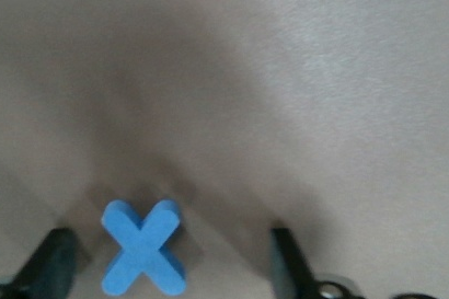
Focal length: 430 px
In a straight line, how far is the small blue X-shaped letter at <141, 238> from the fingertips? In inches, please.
0.9
